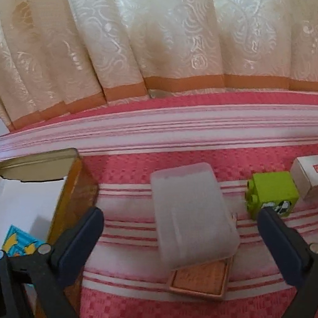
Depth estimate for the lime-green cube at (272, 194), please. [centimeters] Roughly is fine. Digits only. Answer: 13
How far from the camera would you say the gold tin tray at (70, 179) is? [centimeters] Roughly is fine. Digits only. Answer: 16
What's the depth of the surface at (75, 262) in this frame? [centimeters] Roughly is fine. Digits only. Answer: 7
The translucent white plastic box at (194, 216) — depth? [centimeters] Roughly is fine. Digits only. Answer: 13
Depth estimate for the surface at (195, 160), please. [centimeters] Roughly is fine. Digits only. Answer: 22
